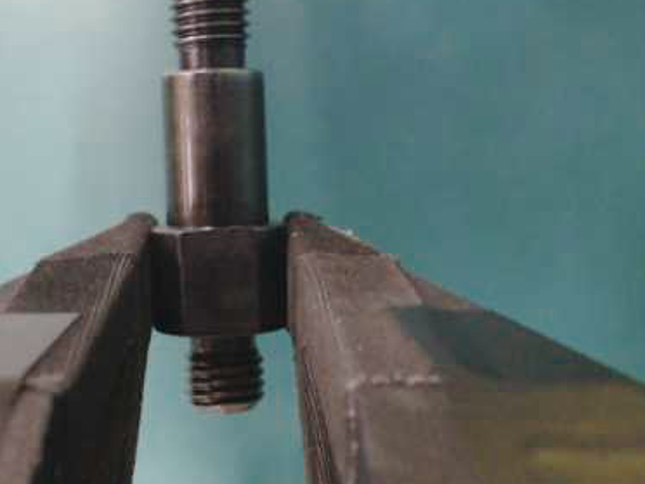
Camera distance of pixel (456, 108) (millimetres)? -> 199 mm
How much distance separates the camera from pixel (531, 7) (millimetres)? -> 200 mm
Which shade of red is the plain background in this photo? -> It is blue-green, not red.
Find the distance between pixel (364, 108) and the camera. Use millimetres. -> 199 mm
How much more distant from the viewpoint is pixel (612, 290) than the shaft seen at (215, 137) (millimetres)? -> 40 mm
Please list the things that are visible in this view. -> A threaded metal fastener and two gripper fingers.
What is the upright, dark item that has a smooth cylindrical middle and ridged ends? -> It is a metal stud or bolt with threaded ends and a hexagonal section.
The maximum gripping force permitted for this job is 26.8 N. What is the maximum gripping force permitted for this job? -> 26.8 N
